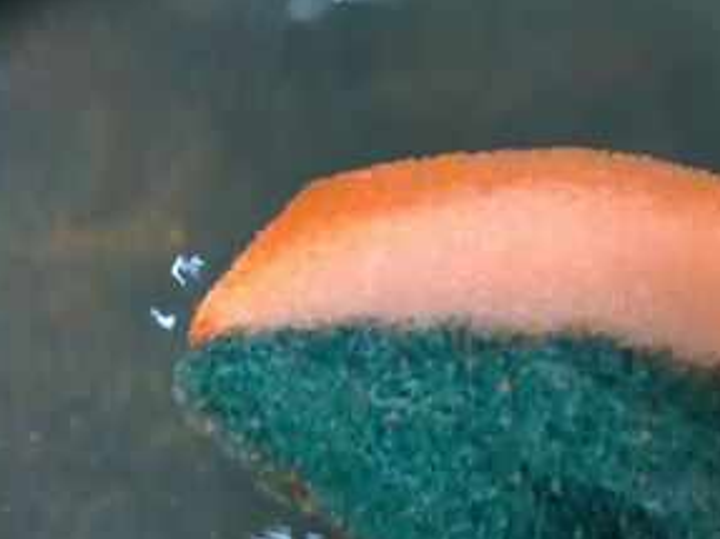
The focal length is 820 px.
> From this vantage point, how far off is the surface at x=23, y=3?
Maybe 17.7 centimetres.
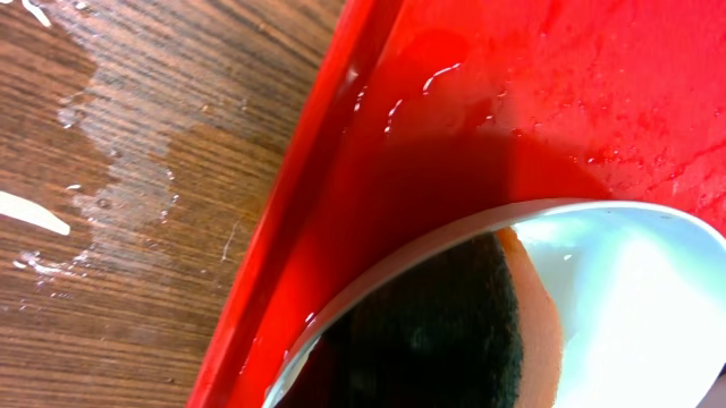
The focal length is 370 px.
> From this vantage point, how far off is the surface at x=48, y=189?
Maybe 7.9 centimetres.
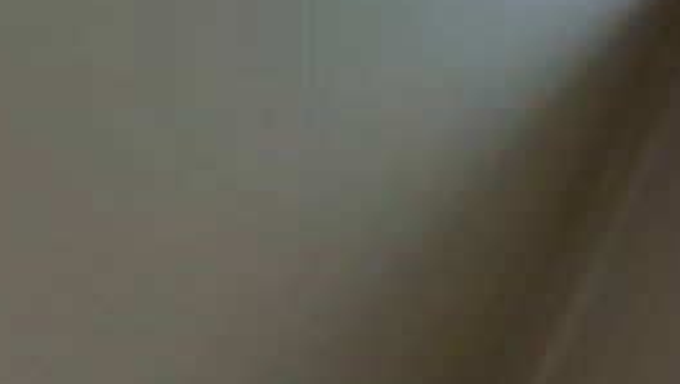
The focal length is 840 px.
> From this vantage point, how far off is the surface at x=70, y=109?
Maybe 62.6 centimetres.
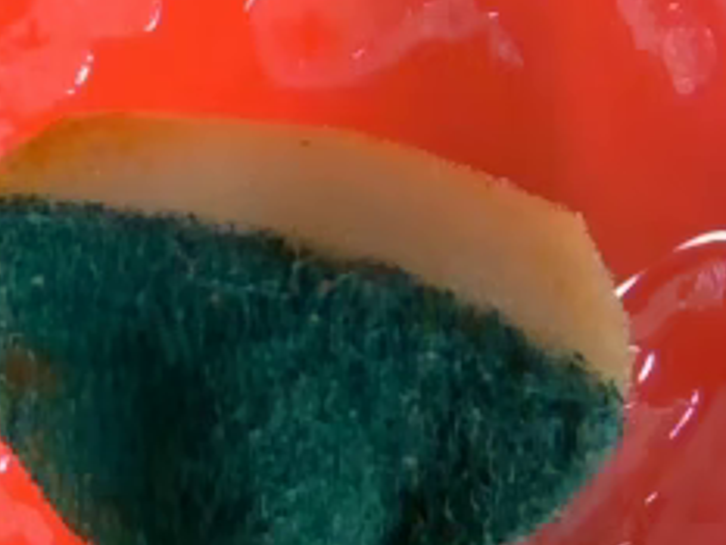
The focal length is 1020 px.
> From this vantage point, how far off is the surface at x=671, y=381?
Maybe 22.9 centimetres.
